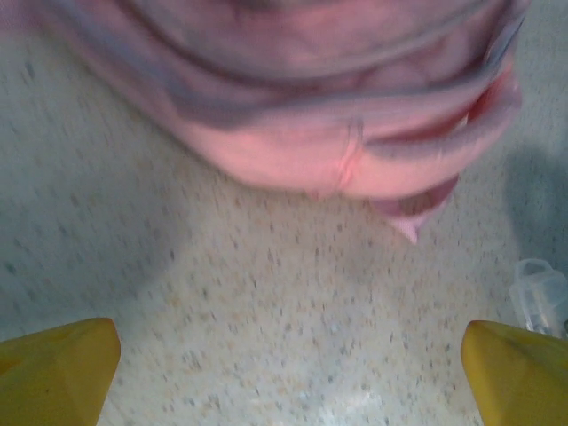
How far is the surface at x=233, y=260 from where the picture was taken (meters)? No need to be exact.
The camera is 0.20 meters from the surface at x=233, y=260.

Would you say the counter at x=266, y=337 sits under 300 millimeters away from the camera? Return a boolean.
True

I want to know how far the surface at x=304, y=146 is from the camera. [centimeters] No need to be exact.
Close to 17 centimeters.

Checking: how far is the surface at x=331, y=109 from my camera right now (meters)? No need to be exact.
The surface at x=331, y=109 sits about 0.16 meters away.

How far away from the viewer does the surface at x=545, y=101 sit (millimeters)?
The depth is 328 millimeters.

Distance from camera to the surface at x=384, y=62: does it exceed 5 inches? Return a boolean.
True

